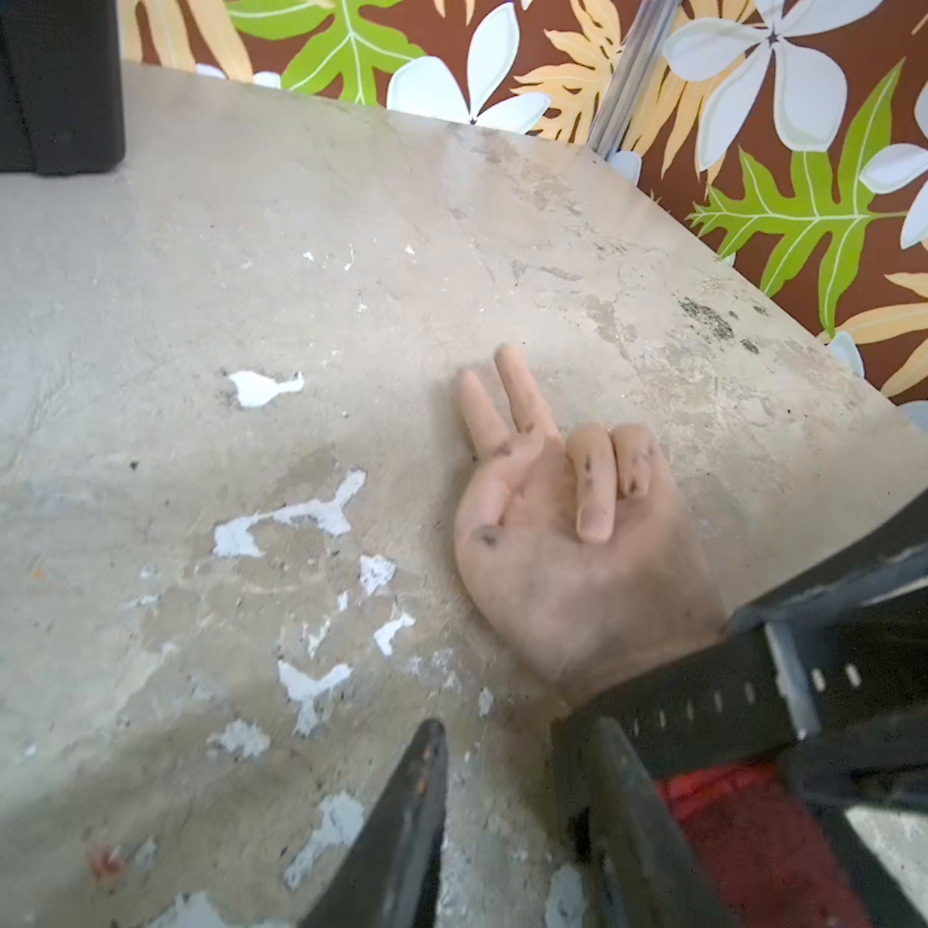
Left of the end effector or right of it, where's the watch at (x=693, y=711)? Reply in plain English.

In this image, the watch at (x=693, y=711) sits on the gripper's right.

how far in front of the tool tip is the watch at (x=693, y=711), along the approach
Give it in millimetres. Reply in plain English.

The axial distance from the jaws to the watch at (x=693, y=711) is 12 millimetres.

